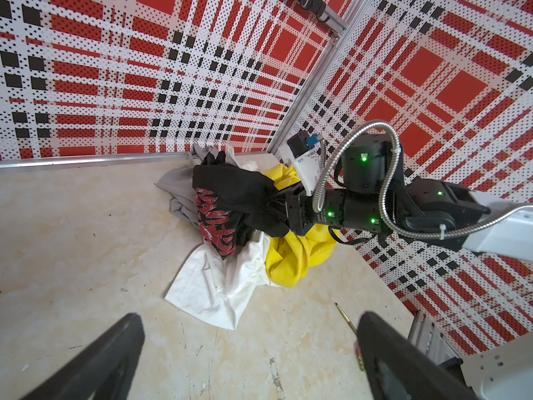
**Question:** With a reach of 60 centimeters from the fingertips, would the gripper be unable to touch the black cloth at pixel <233, 190> without moving the arm?
**Answer:** no

**Question:** Along the gripper's pointing axis, does a displacement of 10 centimeters leave the fingertips short of the plane level with the white cloth at pixel <213, 286>?
**Answer:** yes

**Question:** To back the gripper away from the white cloth at pixel <213, 286> along the image's horizontal axis, should it move left or right?
**Answer:** right

**Question:** Vertical direction only, in the image: which way is the black cloth at pixel <233, 190> from the white cloth at pixel <213, 286>, up or down?
**Answer:** up

